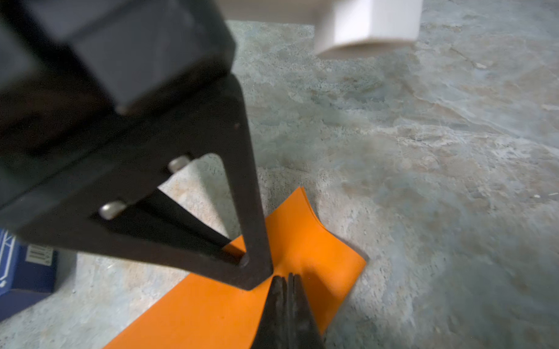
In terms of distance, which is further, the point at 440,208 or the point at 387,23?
the point at 440,208

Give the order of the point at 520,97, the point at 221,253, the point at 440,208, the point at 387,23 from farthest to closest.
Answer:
the point at 520,97 > the point at 440,208 > the point at 221,253 > the point at 387,23

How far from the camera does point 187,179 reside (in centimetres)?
14.4

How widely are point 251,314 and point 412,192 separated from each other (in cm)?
10.3

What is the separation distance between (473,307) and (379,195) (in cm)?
5.8

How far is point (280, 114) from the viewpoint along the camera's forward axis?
0.165 m

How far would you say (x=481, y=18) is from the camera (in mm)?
199

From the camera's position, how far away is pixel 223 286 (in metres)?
0.099

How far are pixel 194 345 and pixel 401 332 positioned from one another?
0.284 ft

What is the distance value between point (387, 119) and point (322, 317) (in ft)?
0.413

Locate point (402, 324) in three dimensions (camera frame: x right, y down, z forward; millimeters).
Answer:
(52, 59, 86)

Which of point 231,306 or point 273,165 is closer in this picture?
point 231,306

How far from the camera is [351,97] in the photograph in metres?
0.164

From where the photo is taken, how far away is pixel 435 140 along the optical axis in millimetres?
134

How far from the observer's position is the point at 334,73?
0.184 meters

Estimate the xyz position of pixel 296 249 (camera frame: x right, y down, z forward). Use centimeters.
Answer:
(0.9, 3.5, 10.4)

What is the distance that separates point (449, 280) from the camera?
0.302 ft

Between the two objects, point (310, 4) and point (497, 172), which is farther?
point (497, 172)

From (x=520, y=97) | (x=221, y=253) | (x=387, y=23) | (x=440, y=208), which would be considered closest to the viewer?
(x=387, y=23)

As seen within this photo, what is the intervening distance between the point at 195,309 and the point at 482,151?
182mm

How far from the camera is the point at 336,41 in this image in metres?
0.068

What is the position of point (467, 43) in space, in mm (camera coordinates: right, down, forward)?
(170, -111, 182)

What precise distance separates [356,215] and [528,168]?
0.105 meters
